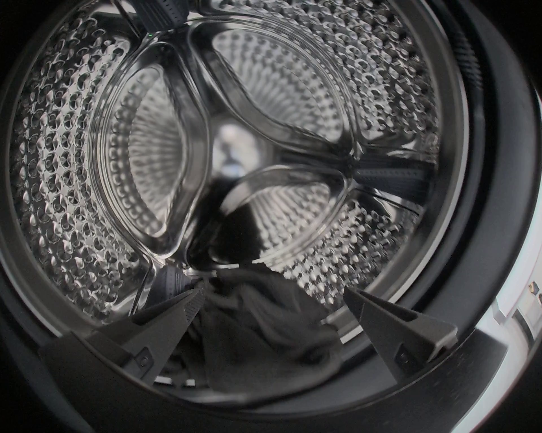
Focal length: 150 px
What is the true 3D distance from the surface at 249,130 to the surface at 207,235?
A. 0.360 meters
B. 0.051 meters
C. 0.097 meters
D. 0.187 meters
D.
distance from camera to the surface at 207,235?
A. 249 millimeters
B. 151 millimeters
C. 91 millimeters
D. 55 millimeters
A.
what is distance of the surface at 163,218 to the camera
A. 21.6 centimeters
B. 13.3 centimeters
A.
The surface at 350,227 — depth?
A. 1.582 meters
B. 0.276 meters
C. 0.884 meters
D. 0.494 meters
B.
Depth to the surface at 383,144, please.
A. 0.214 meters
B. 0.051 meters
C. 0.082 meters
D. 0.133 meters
A.
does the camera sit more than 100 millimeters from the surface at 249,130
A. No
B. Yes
B.
